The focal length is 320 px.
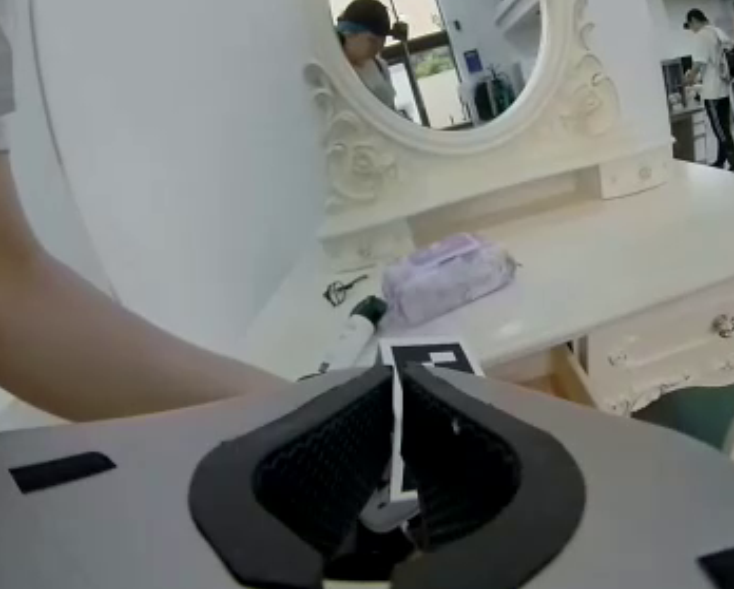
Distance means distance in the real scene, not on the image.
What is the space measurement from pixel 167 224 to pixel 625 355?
3.228 ft

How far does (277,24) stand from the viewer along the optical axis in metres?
0.499

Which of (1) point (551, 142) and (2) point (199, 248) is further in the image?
(2) point (199, 248)

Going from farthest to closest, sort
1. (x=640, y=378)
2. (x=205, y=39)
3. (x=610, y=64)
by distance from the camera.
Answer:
(x=205, y=39)
(x=610, y=64)
(x=640, y=378)

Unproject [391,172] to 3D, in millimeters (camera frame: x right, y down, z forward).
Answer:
(49, -249, 615)

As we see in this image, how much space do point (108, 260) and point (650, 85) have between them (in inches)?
60.18

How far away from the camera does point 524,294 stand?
37.8 cm

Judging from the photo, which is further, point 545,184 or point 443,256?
point 545,184

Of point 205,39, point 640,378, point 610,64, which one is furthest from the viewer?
point 205,39

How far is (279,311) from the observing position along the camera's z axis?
1.851ft

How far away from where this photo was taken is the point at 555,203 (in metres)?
0.560

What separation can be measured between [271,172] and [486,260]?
1.709 ft

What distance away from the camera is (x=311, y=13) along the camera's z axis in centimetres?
47.0

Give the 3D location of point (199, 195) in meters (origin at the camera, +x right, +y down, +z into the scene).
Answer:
(-0.419, -0.227, 0.715)

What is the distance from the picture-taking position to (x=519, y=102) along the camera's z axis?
0.521m

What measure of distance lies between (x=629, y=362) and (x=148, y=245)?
3.501ft

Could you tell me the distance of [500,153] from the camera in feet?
1.866

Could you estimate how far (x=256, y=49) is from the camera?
532 mm

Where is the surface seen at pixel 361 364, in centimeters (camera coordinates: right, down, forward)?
(-0.6, 8.0, 37.4)

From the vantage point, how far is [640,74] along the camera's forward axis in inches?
17.42

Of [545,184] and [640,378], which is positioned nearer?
[640,378]

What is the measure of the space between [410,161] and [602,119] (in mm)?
431

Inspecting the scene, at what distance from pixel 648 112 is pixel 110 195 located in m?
1.404
